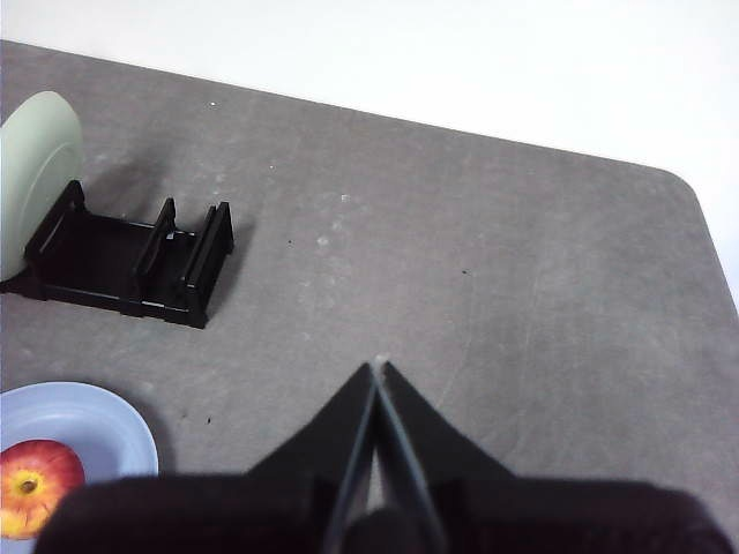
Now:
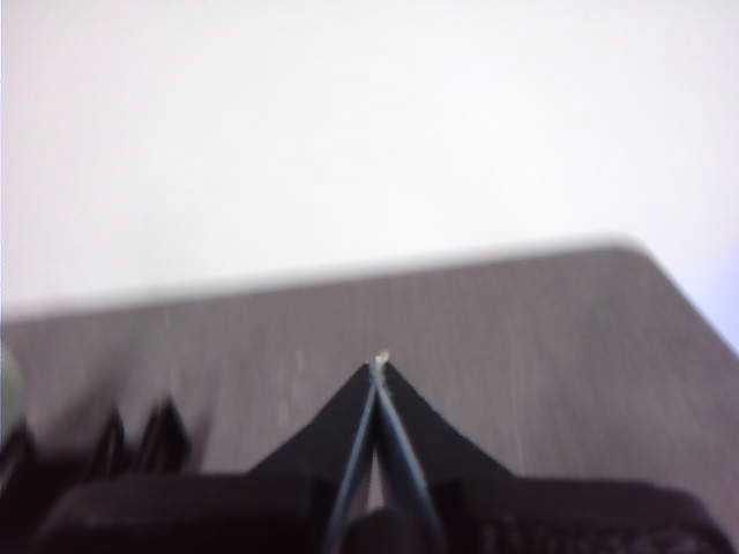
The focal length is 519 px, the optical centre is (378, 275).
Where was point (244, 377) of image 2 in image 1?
[289, 196]
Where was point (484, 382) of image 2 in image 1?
[511, 270]
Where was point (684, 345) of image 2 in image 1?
[695, 290]
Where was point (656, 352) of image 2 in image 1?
[669, 288]
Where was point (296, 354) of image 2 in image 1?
[342, 188]
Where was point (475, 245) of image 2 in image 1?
[539, 128]
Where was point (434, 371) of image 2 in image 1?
[469, 245]
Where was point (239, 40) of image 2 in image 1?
out of view
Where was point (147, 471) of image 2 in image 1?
[201, 264]
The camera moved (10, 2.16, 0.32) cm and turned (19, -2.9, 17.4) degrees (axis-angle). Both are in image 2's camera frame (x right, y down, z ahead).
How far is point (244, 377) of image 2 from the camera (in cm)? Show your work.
Match in image 1: (289, 196)
Lens distortion: small
Without the rotation = (289, 196) rotated by (-19, 2.9, -17.4) degrees = (321, 394)
Disparity in x = 321 - 244 = 77 px
Pixels from centre = 321 - 378 = -57 px
Depth = (focal length × move right - pixels from centre × move ahead) / disparity = (519 × 10 - (-57) × 0.32) / 77 = (5190 - (-18.24)) / 77 = 5208.24 / 77 = 67.6 cm
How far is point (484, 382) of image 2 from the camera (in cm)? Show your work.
Match in image 1: (511, 270)
Lens distortion: small
Without the rotation = (511, 270) rotated by (-19, 2.9, -17.4) degrees = (564, 399)
Disparity in x = 564 - 484 = 80 px
Pixels from centre = 564 - 378 = 186 px
Depth = (focal length × move right - pixels from centre × move ahead) / disparity = (519 × 10 - 186 × 0.32) / 80 = (5190 - 59.52) / 80 = 5130.48 / 80 = 64.1 cm
